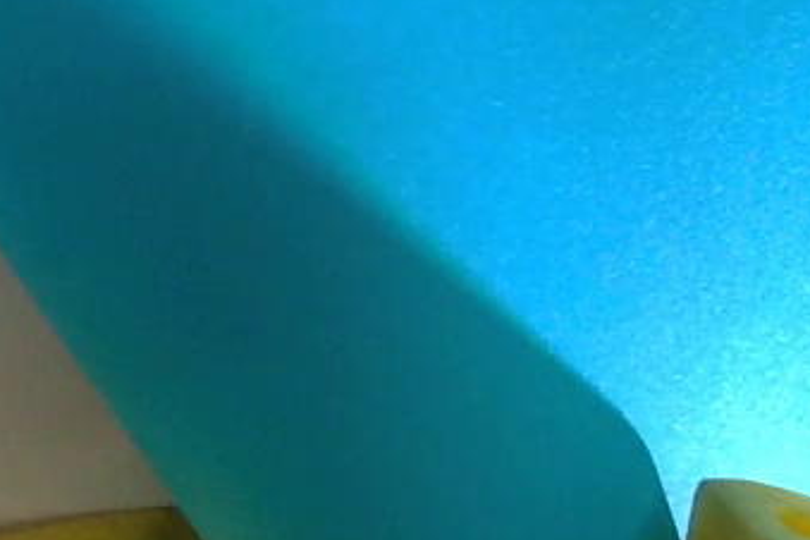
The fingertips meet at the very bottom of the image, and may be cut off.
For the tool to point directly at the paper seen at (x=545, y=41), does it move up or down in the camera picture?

up

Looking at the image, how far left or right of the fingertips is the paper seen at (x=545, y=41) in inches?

0.4 inches right

